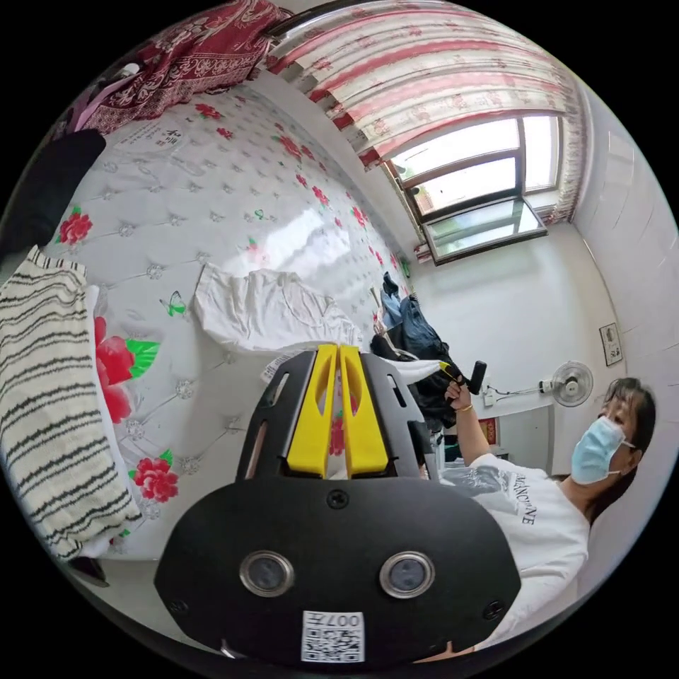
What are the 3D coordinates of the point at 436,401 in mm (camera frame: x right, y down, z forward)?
(461, 270, 882)

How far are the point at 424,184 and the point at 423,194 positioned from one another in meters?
0.13

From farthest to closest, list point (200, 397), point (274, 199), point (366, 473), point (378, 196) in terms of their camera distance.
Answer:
point (378, 196) > point (274, 199) > point (200, 397) > point (366, 473)

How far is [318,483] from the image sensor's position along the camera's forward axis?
0.05 m

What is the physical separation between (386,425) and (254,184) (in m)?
0.76

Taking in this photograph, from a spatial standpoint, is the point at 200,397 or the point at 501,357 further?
the point at 501,357

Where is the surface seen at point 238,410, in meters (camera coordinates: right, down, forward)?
(-0.198, 0.124, 0.339)

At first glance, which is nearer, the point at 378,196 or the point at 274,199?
the point at 274,199

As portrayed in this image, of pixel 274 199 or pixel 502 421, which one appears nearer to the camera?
pixel 274 199

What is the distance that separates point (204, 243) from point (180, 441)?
39.1cm

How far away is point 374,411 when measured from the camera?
0.08 m

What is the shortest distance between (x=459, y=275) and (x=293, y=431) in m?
2.50

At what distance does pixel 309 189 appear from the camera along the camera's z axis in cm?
78.6

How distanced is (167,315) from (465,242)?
2.63m

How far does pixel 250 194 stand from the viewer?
1.548ft

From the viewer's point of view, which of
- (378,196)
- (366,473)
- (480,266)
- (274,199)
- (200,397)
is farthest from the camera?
(480,266)

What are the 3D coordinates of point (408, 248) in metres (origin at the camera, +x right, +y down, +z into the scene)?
(0.796, -1.152, 2.120)

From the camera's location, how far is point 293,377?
3.66 inches

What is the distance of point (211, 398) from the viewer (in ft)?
0.98

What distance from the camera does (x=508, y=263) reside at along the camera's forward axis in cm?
162.0

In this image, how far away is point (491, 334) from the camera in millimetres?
1718

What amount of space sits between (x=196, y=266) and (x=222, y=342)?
0.555 feet

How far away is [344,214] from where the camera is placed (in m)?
1.07
